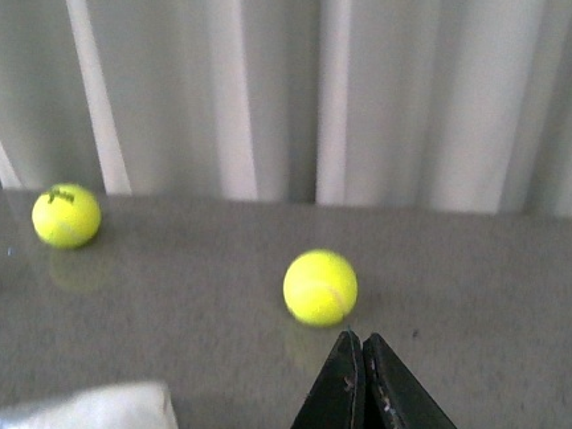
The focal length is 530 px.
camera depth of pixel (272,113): 62.8 centimeters
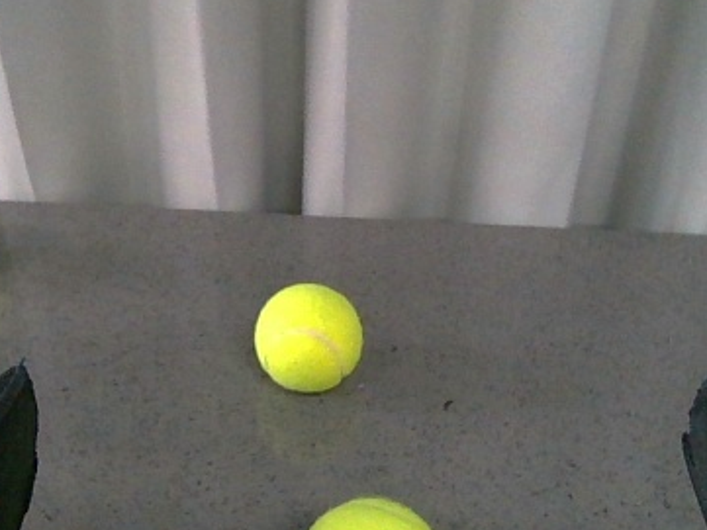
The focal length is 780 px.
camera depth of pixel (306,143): 66.2 centimeters
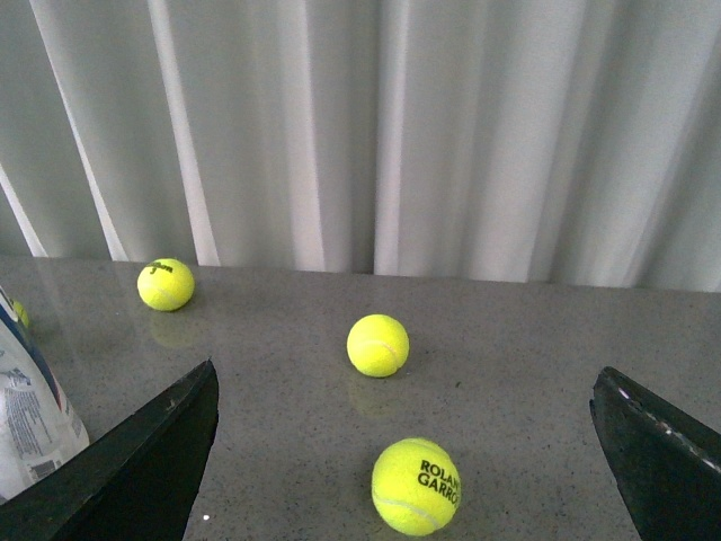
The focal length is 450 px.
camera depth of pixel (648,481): 8.2 centimeters
